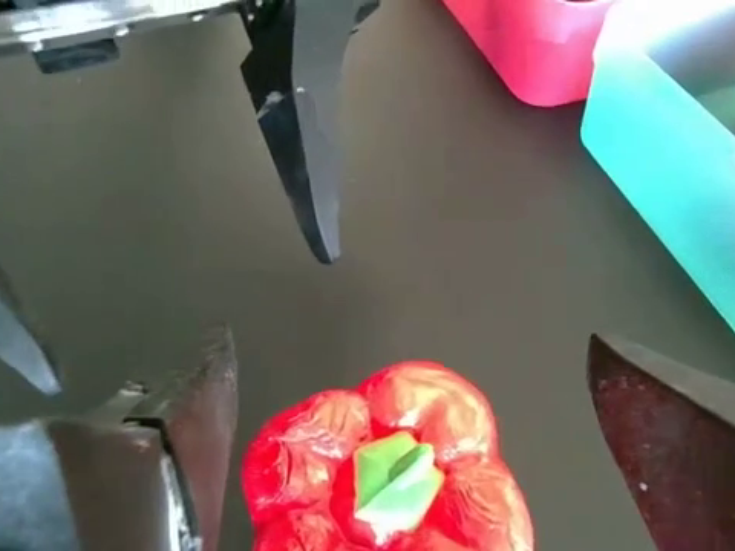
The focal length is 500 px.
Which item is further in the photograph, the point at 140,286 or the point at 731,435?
the point at 140,286

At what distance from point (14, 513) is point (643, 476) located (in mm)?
88

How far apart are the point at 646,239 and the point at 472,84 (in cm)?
14.0

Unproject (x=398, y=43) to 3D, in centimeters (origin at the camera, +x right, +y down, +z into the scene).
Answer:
(2.1, -15.2, 32.6)

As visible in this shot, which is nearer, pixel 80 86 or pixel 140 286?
pixel 140 286

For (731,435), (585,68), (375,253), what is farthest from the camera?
(585,68)

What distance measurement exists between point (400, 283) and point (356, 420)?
111mm

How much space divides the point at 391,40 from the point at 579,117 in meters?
0.132

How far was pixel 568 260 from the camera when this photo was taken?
0.232 meters

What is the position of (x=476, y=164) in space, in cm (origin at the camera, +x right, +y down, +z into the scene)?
(5.9, -6.0, 26.6)

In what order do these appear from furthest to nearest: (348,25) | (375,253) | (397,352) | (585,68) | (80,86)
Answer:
(80,86)
(585,68)
(375,253)
(397,352)
(348,25)

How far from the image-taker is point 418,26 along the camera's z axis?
0.337 metres

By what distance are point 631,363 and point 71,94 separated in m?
0.328

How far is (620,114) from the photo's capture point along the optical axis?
231mm

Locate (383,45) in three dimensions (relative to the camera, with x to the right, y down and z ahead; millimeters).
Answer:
(11, -151, 324)

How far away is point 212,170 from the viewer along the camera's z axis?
0.263 metres

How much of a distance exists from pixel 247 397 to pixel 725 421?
6.55 inches

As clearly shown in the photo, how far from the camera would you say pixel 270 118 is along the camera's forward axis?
0.160 m

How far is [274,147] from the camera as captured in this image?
16.3 centimetres

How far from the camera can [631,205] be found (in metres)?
0.249

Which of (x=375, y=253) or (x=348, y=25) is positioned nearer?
(x=348, y=25)

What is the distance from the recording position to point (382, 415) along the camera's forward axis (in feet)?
0.403

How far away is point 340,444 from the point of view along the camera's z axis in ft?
0.386
